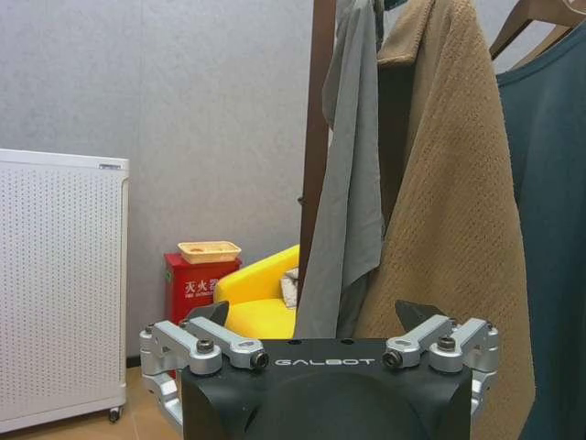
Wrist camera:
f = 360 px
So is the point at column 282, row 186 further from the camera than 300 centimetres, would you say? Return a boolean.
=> False
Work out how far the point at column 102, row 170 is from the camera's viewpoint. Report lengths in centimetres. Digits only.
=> 126.8
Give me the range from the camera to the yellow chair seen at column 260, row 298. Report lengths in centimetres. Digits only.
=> 169.9
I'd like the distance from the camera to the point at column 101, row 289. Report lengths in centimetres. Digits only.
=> 136.7
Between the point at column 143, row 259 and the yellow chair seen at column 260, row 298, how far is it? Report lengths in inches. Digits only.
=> 25.1
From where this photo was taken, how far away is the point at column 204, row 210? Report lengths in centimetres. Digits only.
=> 193.6
